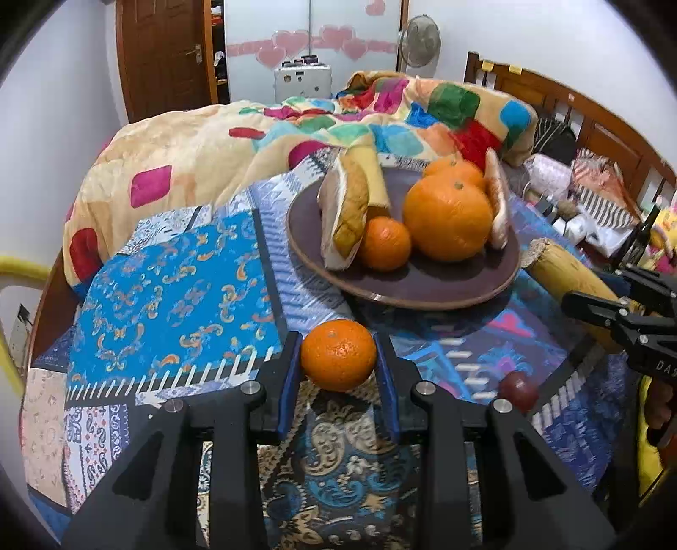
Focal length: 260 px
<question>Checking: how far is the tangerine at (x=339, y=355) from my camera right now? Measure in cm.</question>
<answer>10.1 cm</answer>
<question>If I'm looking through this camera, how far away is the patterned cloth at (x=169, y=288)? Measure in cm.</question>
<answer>17.1 cm</answer>
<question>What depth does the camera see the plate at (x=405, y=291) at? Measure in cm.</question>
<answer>15.6 cm</answer>
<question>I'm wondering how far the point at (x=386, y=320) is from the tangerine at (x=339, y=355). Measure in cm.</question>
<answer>6.2 cm</answer>
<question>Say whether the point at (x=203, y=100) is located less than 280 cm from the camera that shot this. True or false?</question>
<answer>true</answer>
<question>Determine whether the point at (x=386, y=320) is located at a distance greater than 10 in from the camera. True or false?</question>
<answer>false</answer>
